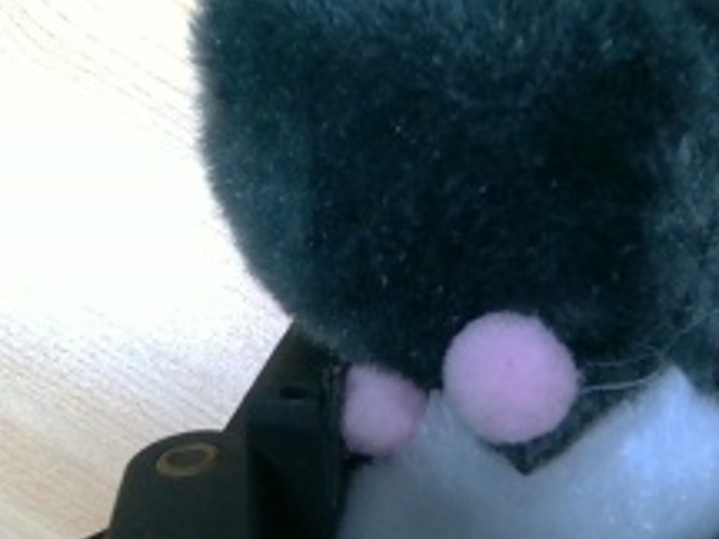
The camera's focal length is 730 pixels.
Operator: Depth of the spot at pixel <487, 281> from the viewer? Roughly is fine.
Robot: Around 7 centimetres.
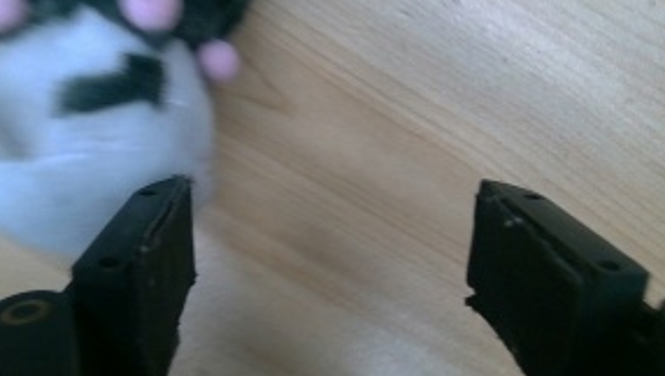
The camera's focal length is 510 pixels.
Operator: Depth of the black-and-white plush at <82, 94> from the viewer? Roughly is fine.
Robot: Around 8 centimetres.
